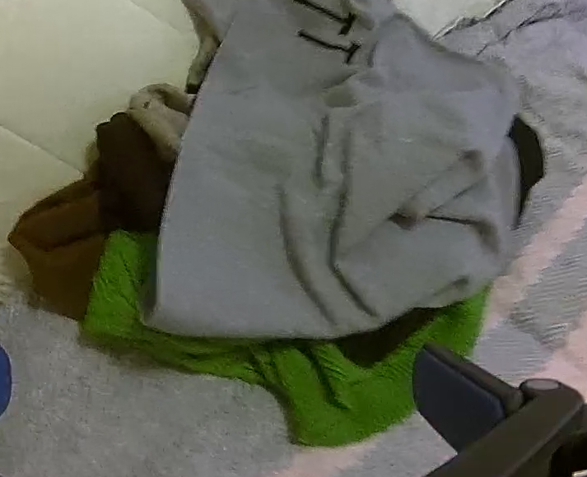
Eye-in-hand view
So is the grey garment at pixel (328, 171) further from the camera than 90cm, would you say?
No.

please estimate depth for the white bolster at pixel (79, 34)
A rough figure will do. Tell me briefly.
Roughly 51cm.

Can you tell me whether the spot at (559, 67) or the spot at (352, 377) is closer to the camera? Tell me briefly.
The spot at (352, 377), by the look of it.

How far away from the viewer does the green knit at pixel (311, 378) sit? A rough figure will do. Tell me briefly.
49cm from the camera.

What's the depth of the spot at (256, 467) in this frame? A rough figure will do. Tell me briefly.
The depth is 47cm.

